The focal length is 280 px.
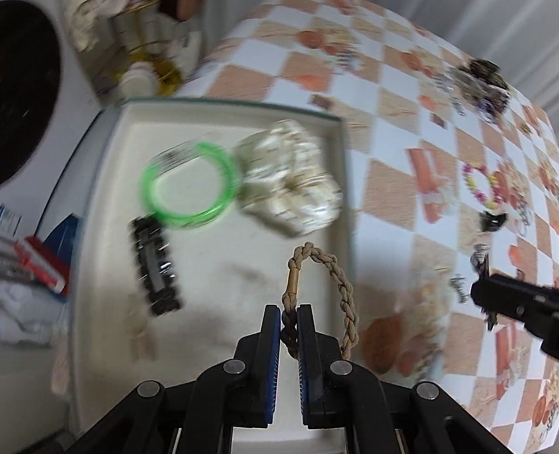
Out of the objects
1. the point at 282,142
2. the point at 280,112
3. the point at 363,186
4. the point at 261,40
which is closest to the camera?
the point at 282,142

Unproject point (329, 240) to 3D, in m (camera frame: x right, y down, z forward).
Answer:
(0.043, 0.012, 0.234)

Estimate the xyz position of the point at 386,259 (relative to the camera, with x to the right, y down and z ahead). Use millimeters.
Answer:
(100, 30, 244)

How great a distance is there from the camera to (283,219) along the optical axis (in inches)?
8.31

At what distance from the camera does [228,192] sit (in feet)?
0.736

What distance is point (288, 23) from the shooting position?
1.109 ft

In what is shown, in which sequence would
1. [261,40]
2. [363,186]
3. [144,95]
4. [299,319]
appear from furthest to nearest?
[144,95] > [261,40] > [363,186] > [299,319]

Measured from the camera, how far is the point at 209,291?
20.6cm

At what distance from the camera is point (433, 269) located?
24.9 cm

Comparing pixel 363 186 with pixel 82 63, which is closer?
pixel 363 186

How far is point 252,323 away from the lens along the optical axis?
20.4 cm

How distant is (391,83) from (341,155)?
0.198 meters

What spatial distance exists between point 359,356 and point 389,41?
18.99 inches

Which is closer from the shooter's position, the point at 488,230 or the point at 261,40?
the point at 488,230

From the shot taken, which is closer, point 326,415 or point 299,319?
point 326,415

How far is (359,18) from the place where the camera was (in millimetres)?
388

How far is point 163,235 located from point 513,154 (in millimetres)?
540

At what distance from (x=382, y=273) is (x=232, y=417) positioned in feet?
0.686

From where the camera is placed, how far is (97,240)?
199mm

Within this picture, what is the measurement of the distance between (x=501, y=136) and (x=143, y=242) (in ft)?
1.805

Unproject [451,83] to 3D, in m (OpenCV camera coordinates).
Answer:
(0.299, -0.259, 0.371)

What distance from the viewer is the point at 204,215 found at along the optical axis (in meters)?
0.209

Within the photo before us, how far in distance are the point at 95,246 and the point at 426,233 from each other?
0.315m
